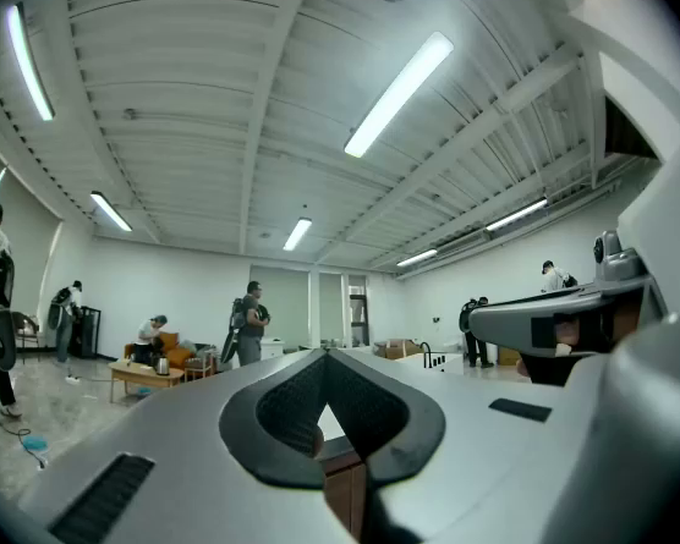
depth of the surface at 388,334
Approximately 568.0 cm.
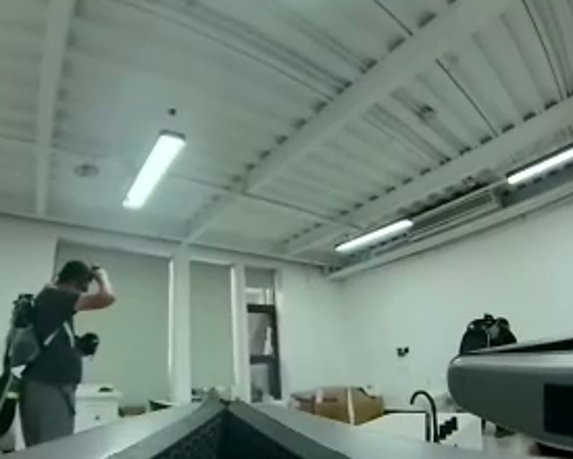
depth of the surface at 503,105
Approximately 253.5 cm.
